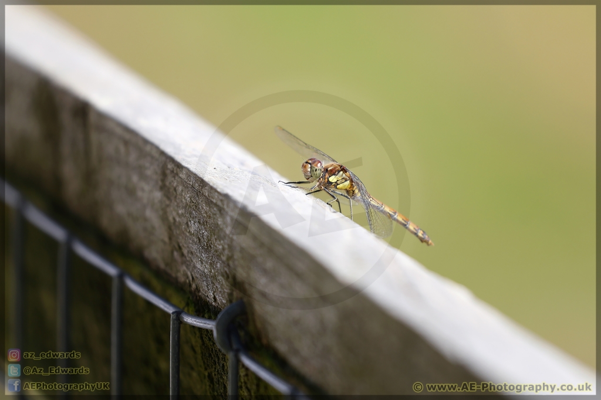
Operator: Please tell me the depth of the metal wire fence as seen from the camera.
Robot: 18.0 centimeters
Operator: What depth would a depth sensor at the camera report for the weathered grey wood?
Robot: 15.2 centimeters
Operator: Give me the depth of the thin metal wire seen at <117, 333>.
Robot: 18.5 centimeters
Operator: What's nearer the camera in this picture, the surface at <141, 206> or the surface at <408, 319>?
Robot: the surface at <408, 319>
